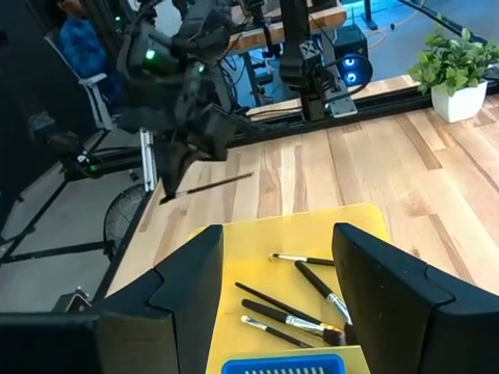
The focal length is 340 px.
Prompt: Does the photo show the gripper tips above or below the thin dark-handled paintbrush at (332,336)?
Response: above

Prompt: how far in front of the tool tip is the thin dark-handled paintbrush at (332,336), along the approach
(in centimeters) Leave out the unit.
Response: 18.4

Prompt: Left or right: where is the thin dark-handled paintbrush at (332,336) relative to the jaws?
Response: right

